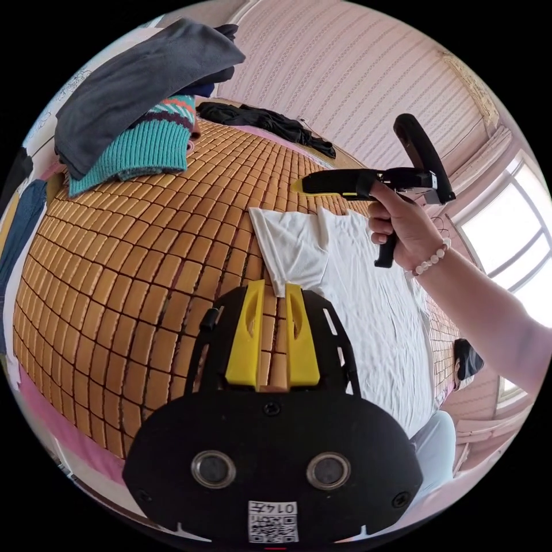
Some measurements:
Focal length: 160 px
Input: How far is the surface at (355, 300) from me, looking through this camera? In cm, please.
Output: About 26.1 cm
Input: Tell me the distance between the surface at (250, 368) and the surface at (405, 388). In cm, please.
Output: About 36.9 cm
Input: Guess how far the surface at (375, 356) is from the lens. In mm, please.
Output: About 228 mm
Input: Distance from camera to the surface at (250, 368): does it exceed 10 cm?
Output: No
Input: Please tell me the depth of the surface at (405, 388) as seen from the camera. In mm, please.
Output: About 229 mm
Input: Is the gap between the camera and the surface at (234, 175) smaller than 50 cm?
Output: Yes
